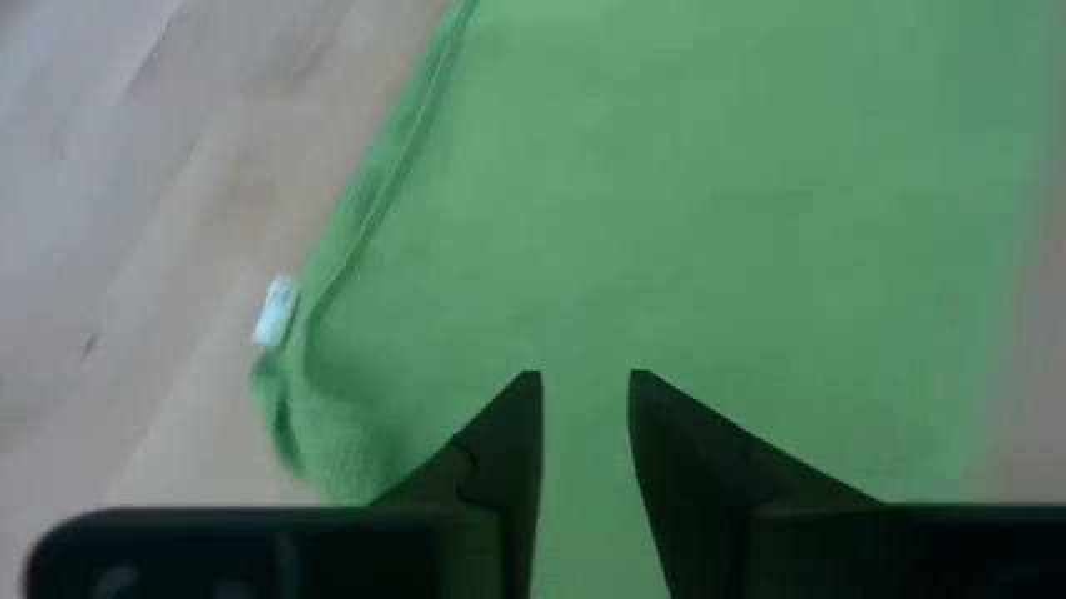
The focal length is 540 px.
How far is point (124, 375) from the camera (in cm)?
18.6
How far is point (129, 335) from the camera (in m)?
0.190
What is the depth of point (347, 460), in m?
0.151
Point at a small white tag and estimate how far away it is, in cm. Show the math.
Position in the image: (273, 311)
Edges: (264, 354), (288, 276)
Size in the image = √((288 − 264)² + (354 − 276)²) = 82 px
Actual size ≈ 2.8 cm
Depth = focal length × actual size ÷ size in the image = 540 × 2.8 ÷ 82 = 18.4 cm
